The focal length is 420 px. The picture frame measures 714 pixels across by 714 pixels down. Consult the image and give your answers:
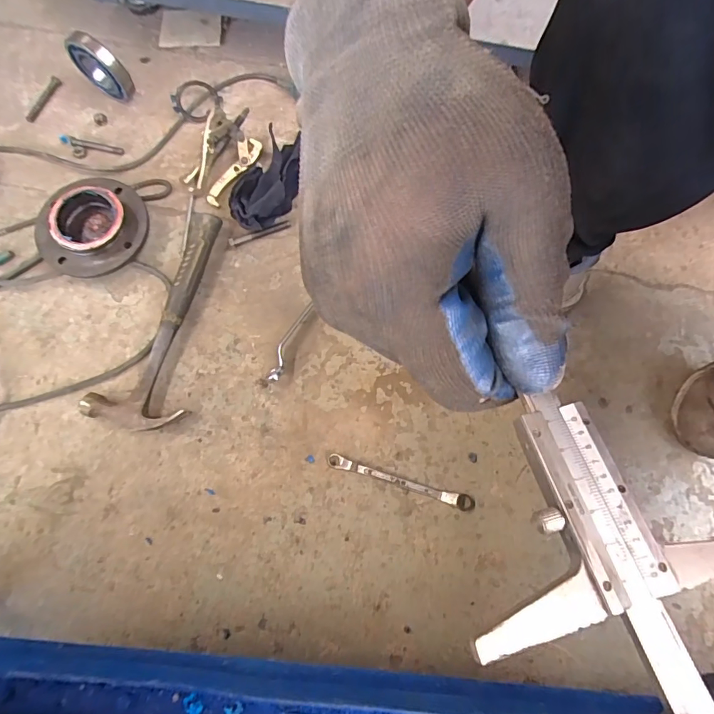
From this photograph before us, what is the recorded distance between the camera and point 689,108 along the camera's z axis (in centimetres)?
19.8

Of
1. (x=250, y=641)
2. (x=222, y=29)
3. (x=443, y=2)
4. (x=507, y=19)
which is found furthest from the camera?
(x=222, y=29)

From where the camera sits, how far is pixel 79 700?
0.32 meters

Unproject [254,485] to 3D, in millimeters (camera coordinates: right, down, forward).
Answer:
(-137, 171, 561)

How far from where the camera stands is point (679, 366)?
61.0 centimetres

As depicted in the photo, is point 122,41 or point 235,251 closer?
point 235,251

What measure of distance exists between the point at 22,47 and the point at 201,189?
439 millimetres

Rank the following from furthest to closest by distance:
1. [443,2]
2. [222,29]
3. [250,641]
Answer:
1. [222,29]
2. [250,641]
3. [443,2]

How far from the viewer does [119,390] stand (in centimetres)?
58.7

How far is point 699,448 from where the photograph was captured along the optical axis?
1.821 ft

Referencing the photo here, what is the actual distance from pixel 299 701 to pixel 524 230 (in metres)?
0.37

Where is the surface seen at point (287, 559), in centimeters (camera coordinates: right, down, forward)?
(-8.9, 26.2, 54.2)

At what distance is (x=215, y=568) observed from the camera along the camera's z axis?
21.13 inches

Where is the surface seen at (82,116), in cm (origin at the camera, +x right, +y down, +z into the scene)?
(-44.4, -38.8, 67.8)

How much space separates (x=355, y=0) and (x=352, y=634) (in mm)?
600

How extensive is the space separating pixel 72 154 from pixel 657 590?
2.810ft

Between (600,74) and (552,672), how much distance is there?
0.62 m

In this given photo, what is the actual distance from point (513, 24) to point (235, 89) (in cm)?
43.9

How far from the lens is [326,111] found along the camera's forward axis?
5.33 inches

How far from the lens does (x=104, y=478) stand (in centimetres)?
56.0

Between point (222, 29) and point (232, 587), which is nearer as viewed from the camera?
point (232, 587)

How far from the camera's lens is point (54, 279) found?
2.025 feet

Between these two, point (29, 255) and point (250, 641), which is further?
point (29, 255)
